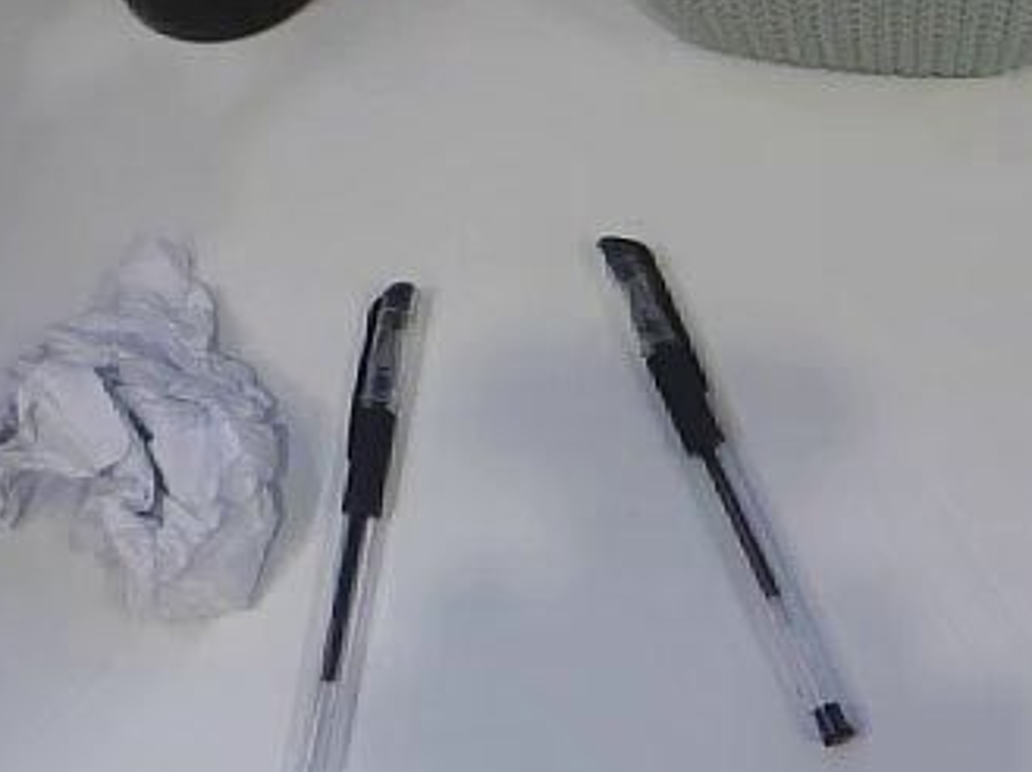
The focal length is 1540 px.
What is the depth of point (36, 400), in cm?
39.6
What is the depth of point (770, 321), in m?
0.41
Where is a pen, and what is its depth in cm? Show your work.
Location: (669, 359)
Edge pixels: (619, 240), (839, 746)
Size in the image = √((839 - 619)² + (746 - 240)²) = 552 px
Physical size ≈ 14.9 cm
Distance = focal length · physical size / size in the image = 1540 · 14.9 / 552 = 41.6 cm
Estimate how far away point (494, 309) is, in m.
0.43
